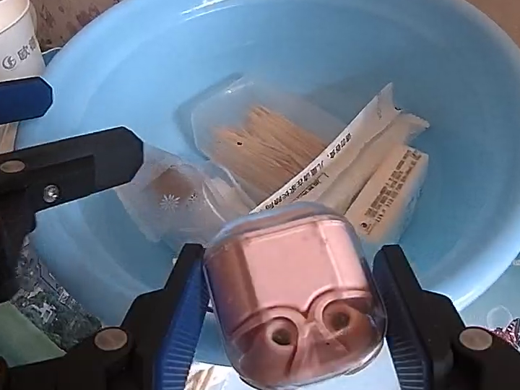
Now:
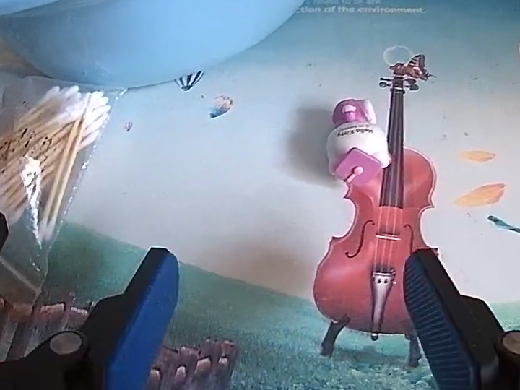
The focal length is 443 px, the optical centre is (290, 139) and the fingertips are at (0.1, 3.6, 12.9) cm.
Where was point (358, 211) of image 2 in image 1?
out of view
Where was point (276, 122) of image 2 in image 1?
[386, 381]
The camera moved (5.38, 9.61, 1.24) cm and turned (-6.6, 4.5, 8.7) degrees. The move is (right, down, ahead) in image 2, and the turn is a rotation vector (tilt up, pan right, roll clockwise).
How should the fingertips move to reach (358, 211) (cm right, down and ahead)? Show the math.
Match in image 1: out of view, so can't triangulate
Depth ≈ 16.5 cm
Right of the camera = (x - centre x) · depth / focal length = (358 - 290) · 16.5 / 443 = 2.5 cm
Down from the camera = (y - centre y) · depth / focal length = (211 - 139) · 16.5 / 443 = 2.7 cm
Offset = (right, down, depth) - fingertips = (2.5, 2.7, 16.5) - (0.1, 3.6, 12.9) = (2.4, -0.9, 3.6) cm
Between the fingers? no
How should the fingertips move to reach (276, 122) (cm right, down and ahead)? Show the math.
Match in image 1: (386, 381)
Lens distortion: too large to triangulate
Depth ≈ 19.3 cm
Right of the camera = (x - centre x) · depth / focal length = (276 - 290) · 19.3 / 443 = -0.6 cm
Down from the camera = (y - centre y) · depth / focal length = (122 - 139) · 19.3 / 443 = -0.7 cm
Offset = (right, down, depth) - fingertips = (-0.6, -0.7, 19.3) - (0.1, 3.6, 12.9) = (-0.7, -4.3, 6.4) cm
Between the fingers? no
